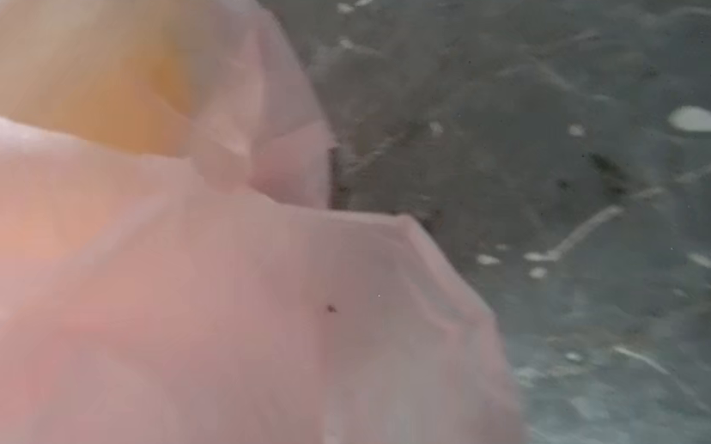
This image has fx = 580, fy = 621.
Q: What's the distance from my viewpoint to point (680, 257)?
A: Point (680, 257) lies at roughly 151 mm from the camera.
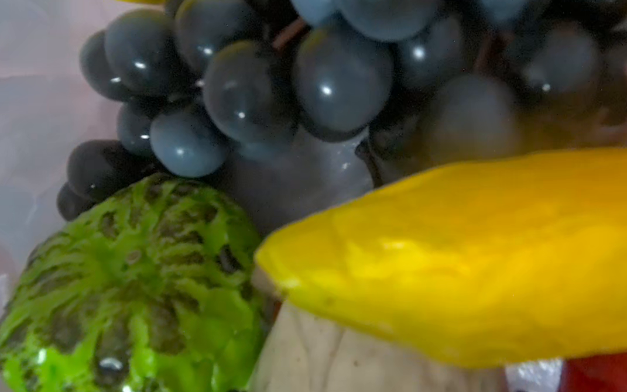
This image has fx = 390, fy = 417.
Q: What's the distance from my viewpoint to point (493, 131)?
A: Point (493, 131) lies at roughly 64 mm from the camera.
